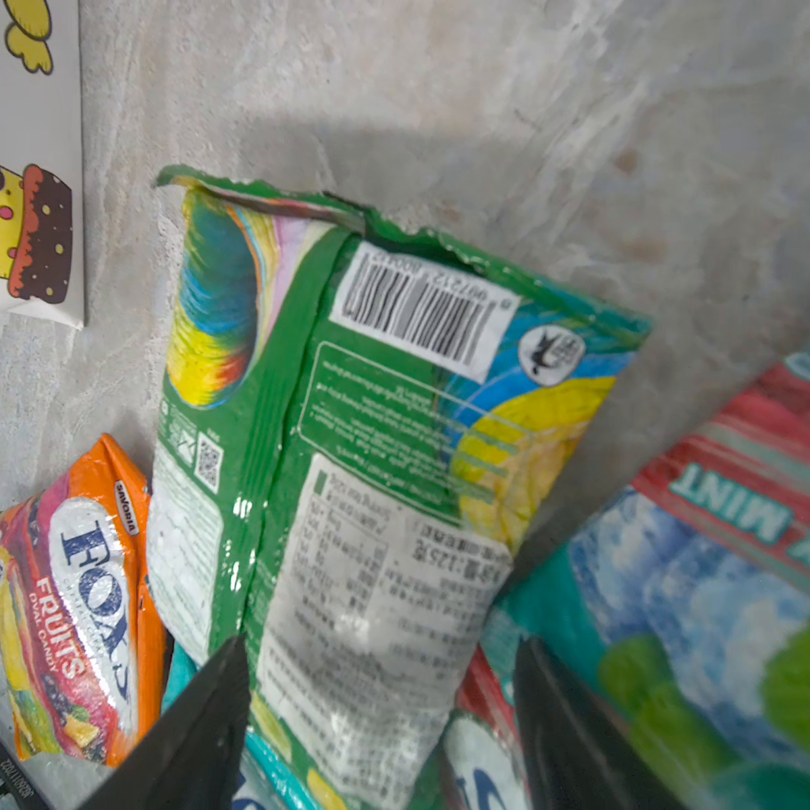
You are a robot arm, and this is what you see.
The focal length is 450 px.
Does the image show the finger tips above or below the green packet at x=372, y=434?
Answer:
Below.
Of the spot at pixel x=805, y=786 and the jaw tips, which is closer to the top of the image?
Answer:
The jaw tips.
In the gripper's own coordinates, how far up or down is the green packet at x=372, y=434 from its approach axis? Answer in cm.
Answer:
Up 4 centimeters.
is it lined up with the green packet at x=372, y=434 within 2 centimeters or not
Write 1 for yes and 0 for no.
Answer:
0
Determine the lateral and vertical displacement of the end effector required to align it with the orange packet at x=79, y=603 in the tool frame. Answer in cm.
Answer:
Left 13 centimeters, then down 8 centimeters.
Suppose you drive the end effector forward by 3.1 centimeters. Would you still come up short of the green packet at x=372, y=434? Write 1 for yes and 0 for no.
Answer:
0
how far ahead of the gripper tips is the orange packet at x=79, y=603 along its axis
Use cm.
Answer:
About 8 centimeters.
